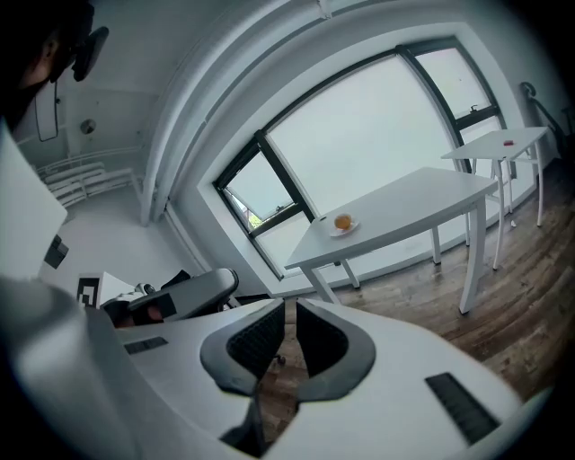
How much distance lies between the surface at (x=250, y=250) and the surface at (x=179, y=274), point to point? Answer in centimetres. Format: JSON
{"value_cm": 87.1}
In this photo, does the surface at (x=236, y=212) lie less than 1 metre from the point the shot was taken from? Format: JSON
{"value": false}
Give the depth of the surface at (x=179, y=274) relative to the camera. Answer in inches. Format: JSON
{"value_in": 44.2}
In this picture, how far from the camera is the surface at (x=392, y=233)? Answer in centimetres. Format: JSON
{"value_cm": 36.7}
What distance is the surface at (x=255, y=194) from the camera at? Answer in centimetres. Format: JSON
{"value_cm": 163.3}
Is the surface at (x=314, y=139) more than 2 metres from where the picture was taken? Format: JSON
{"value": false}
